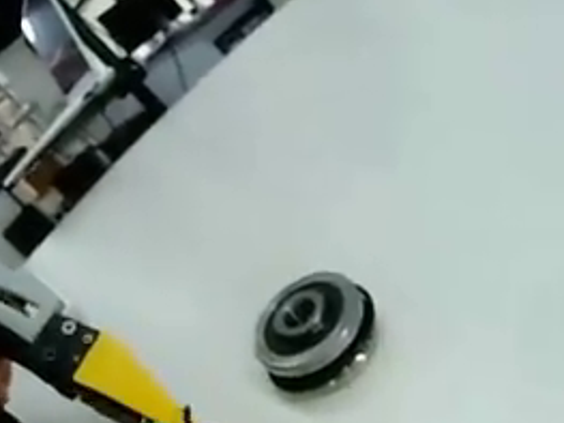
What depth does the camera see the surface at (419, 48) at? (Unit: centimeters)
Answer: 32.4 cm
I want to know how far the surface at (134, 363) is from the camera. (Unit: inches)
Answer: 5.3 in
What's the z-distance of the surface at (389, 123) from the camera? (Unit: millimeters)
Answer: 264 mm
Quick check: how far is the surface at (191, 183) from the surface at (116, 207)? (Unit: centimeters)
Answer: 13.6 cm
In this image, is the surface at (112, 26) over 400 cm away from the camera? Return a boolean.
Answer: False
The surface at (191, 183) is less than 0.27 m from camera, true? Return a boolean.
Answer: False
